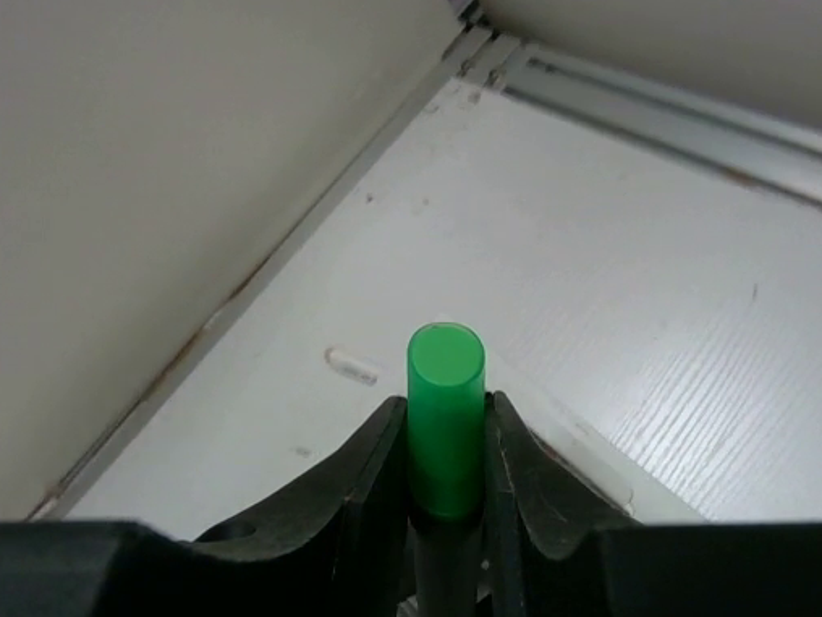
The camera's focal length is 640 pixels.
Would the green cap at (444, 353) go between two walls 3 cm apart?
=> yes
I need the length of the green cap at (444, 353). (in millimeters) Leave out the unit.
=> 40
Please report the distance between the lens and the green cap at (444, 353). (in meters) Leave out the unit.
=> 0.125
